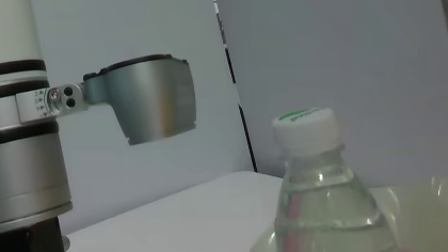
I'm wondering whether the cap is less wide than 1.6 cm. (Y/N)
N
